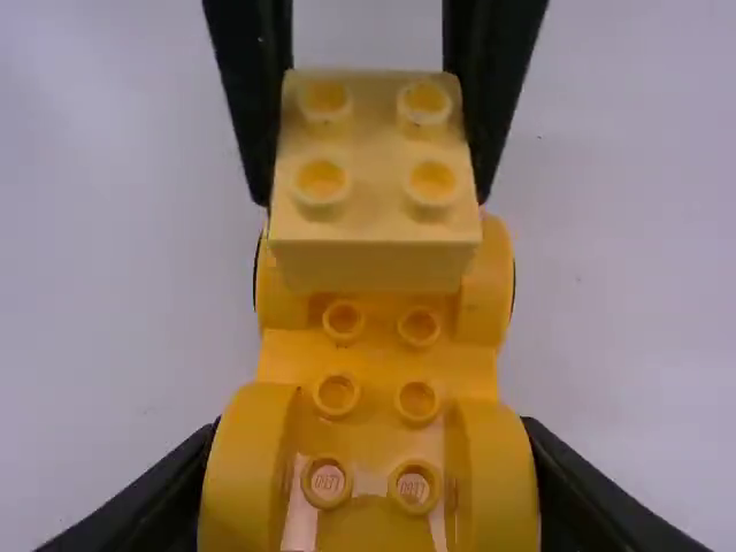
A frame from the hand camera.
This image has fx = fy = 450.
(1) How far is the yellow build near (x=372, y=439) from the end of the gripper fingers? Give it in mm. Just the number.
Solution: 8
